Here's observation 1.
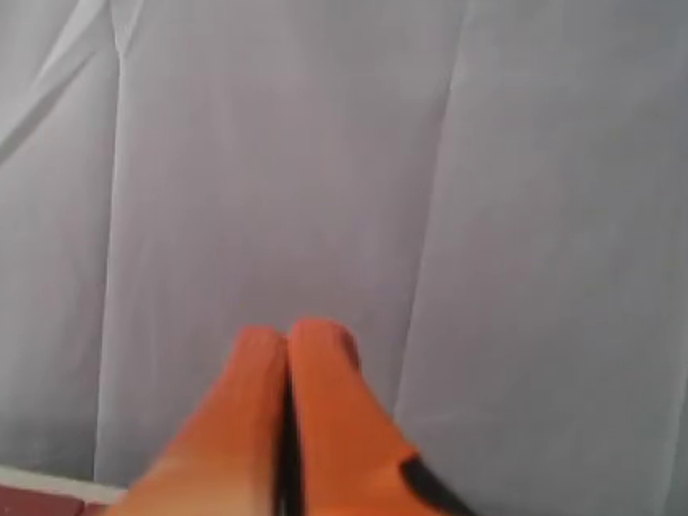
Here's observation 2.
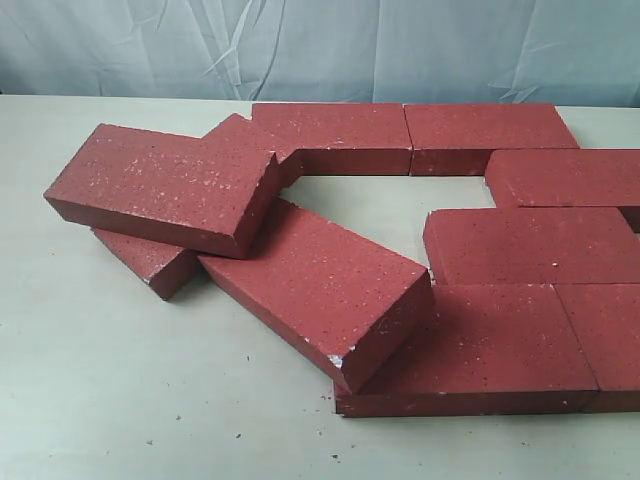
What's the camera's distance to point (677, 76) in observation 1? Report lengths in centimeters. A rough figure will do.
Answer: 54 cm
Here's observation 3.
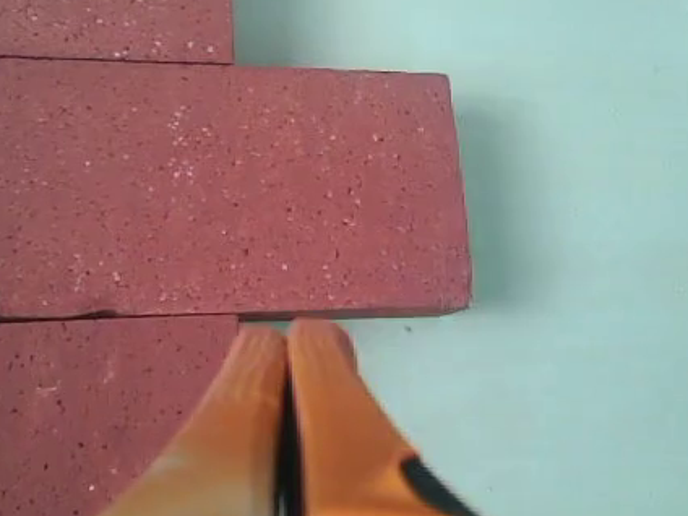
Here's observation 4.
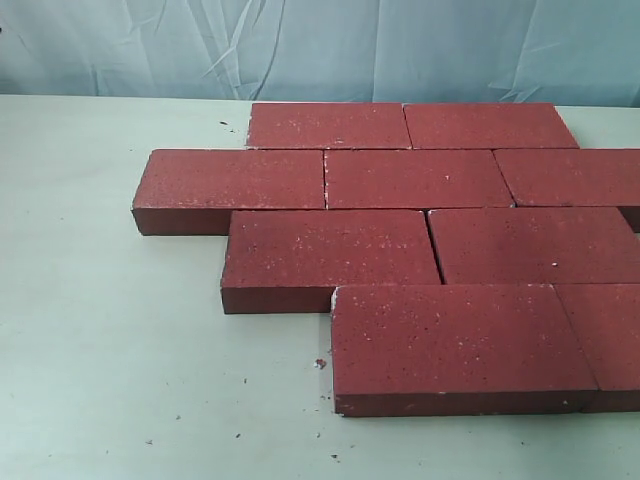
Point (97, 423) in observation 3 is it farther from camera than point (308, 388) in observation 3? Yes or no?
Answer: yes
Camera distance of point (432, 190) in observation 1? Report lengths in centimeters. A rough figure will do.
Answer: 58 cm
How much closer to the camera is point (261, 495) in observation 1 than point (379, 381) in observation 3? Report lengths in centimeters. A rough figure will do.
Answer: 34 cm
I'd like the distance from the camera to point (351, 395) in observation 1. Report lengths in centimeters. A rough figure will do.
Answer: 10 cm
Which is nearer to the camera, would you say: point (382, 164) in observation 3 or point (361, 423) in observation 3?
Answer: point (361, 423) in observation 3
